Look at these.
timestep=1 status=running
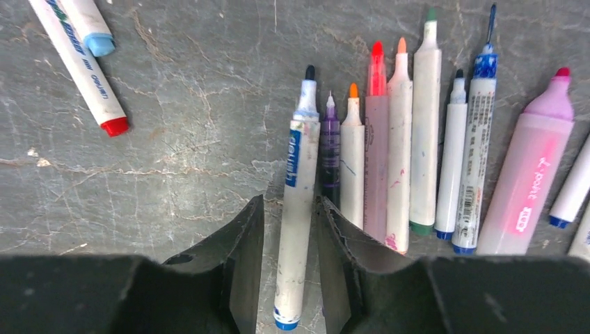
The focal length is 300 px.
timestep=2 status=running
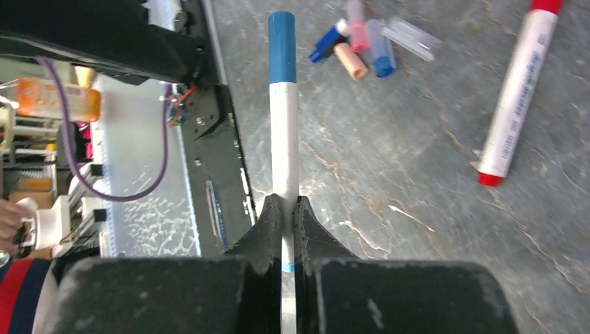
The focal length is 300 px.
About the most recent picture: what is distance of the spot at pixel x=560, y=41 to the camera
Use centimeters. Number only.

15.4

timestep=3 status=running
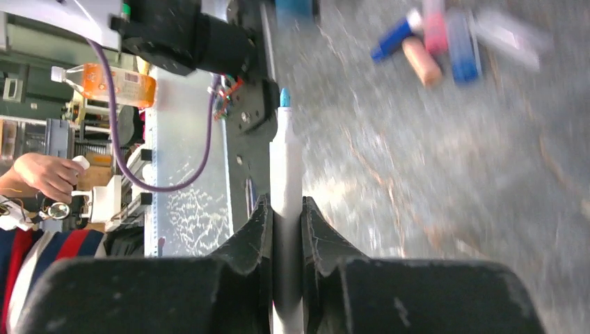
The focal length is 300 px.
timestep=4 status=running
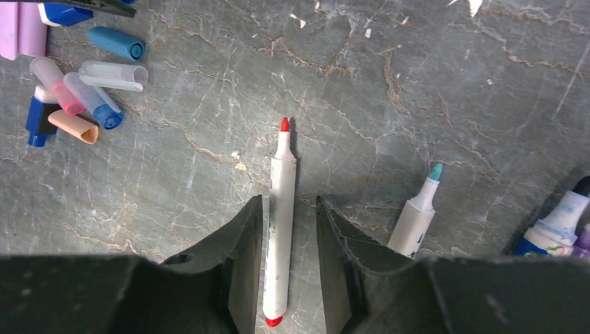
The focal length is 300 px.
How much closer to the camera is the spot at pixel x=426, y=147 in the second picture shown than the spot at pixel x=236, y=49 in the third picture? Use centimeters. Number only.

14.4

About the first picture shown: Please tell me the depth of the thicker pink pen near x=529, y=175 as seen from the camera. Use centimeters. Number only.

14.7

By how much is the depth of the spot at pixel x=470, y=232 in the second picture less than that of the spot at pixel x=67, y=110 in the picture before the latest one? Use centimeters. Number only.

400.4

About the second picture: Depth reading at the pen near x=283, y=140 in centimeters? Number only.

13.7

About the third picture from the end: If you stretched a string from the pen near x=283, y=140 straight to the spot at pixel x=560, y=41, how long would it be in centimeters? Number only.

15.2

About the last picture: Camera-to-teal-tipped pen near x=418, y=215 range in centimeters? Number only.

13.5

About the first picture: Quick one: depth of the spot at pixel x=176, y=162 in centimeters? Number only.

15.9

